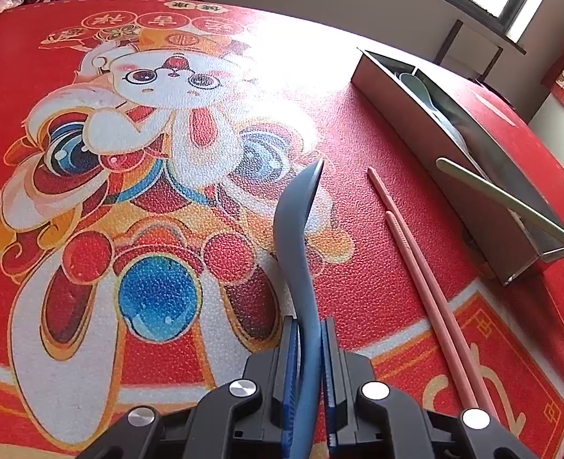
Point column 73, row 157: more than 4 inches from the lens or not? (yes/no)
yes
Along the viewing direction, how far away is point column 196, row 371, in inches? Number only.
4.4
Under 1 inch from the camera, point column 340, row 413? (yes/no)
no
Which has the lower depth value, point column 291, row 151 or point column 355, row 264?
point column 355, row 264
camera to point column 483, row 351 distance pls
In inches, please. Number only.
5.9
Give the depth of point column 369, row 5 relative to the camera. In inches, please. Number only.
42.6
